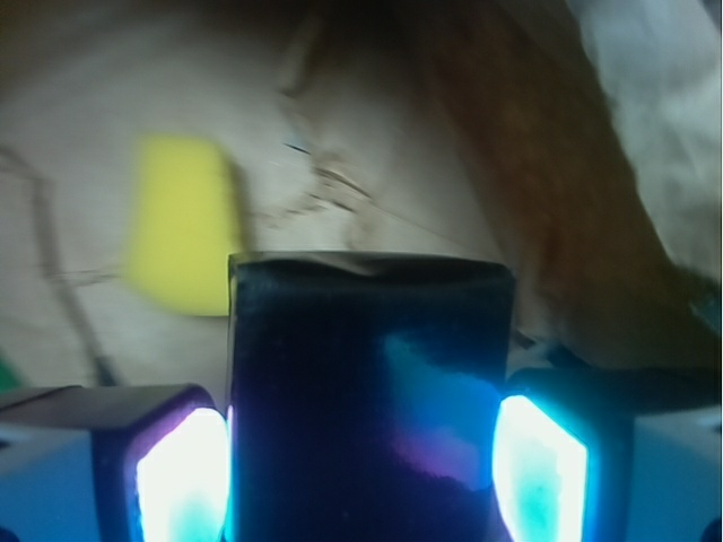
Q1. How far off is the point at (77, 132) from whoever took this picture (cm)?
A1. About 12.2 centimetres.

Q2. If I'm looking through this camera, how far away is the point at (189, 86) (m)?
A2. About 0.127 metres.

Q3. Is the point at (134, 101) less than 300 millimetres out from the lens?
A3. Yes.

